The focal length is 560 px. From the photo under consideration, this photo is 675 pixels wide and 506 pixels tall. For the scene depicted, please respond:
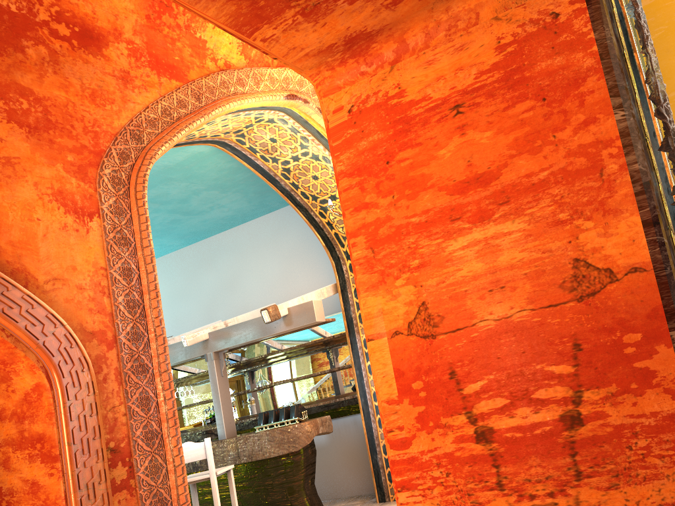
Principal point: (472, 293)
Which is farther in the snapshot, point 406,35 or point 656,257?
point 406,35

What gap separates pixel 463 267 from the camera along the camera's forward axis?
6.46ft

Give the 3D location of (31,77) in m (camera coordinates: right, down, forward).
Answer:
(-2.63, -1.28, 3.32)

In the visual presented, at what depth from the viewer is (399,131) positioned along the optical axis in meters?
2.09

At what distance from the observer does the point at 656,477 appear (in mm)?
1697

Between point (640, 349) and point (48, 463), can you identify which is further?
point (48, 463)

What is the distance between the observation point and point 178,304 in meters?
9.49

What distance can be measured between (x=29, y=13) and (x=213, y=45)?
1.43 meters

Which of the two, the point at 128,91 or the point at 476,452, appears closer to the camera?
the point at 476,452

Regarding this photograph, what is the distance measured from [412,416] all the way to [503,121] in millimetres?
1084

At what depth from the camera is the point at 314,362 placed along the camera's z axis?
8.26 m

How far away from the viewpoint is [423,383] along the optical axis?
2020mm

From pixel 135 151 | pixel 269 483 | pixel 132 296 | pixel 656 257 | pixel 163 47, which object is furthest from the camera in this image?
pixel 269 483

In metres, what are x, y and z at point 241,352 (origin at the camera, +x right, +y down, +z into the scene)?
(-3.62, 0.93, 8.83)

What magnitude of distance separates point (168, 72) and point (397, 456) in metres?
3.79

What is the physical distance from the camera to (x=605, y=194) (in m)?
1.78

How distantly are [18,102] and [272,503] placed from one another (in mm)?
4995

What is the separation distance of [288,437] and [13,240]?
3.98m

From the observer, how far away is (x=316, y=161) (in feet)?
21.1

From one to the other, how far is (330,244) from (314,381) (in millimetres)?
2174

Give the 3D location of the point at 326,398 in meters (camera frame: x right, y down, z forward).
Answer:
(-2.10, 1.53, 8.16)

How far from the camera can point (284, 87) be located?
5.35m

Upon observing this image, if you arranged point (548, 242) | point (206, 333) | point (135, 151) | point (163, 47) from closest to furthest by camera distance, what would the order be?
point (548, 242) → point (135, 151) → point (163, 47) → point (206, 333)
